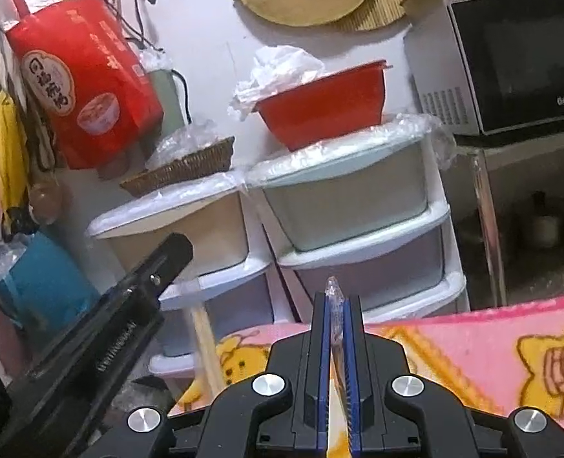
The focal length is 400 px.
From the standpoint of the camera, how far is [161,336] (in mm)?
826

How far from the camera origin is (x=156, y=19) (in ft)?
3.072

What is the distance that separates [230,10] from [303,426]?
41.66 inches

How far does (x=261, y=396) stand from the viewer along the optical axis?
7.9cm

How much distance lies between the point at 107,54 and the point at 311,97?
0.482 metres

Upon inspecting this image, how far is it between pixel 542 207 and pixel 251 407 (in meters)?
1.065

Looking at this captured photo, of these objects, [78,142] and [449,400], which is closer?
[449,400]

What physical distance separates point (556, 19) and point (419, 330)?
24.41 inches

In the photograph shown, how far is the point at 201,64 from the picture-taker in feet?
3.169

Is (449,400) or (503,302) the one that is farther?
(503,302)

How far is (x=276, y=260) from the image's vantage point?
0.805 metres

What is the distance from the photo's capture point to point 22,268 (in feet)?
2.767

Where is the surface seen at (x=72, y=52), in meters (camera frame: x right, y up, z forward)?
(-0.467, 0.369, 0.712)

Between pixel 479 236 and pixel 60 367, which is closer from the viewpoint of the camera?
pixel 60 367

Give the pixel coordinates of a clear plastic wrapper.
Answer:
(334, 296)

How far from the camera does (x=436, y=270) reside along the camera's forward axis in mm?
752

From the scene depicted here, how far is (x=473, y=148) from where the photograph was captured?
24.90 inches

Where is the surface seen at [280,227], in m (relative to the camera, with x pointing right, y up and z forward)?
(-0.003, 0.002, 0.757)
